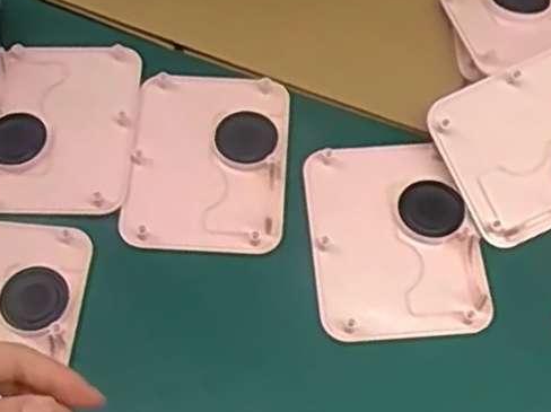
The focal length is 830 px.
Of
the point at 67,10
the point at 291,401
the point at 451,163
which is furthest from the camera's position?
the point at 67,10

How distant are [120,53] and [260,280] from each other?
0.615 ft

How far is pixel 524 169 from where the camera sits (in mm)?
501

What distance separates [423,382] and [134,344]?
6.40 inches

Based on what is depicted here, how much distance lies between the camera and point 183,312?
1.558ft

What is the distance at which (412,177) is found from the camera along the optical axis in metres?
0.51

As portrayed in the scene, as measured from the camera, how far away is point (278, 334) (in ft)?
1.53

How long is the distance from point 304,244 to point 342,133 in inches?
3.19

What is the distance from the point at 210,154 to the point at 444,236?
15.2cm

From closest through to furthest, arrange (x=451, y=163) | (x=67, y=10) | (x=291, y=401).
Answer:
(x=291, y=401) → (x=451, y=163) → (x=67, y=10)

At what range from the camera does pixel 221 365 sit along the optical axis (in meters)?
0.46

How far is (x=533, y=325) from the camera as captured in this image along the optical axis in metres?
0.47

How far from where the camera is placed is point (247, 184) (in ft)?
1.66

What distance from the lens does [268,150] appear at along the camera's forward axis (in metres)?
0.51

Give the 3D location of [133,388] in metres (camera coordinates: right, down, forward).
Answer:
(-0.078, 0.101, 0.454)

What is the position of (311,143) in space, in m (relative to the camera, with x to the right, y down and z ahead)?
(0.022, -0.039, 0.524)

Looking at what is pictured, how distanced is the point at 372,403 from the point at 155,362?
0.402 feet

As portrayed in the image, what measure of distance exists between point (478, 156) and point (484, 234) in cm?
4.7

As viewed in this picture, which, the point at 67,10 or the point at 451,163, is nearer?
the point at 451,163

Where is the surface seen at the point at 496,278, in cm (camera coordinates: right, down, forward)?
(12.7, 4.2, 48.0)

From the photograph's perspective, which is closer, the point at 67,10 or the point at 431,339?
the point at 431,339

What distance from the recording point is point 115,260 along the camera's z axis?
1.604 ft
